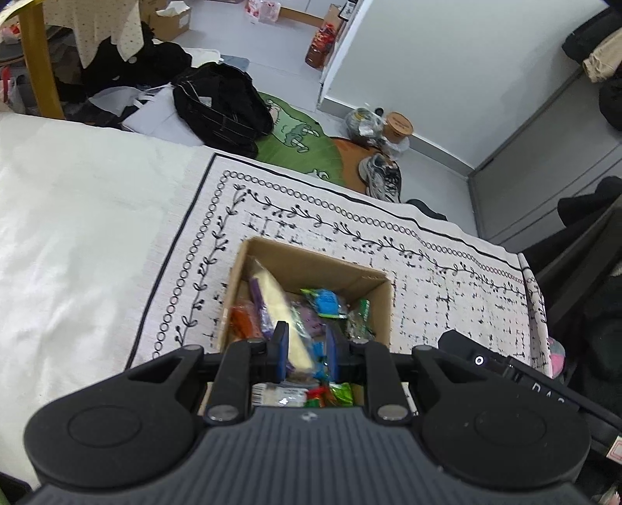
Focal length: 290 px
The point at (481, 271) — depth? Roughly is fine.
0.48 meters

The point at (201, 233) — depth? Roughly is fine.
0.36 meters

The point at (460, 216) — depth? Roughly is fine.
1.30 meters

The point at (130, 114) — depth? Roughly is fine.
0.79 meters

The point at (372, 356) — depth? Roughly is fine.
0.09 meters

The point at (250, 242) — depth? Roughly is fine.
0.27 meters

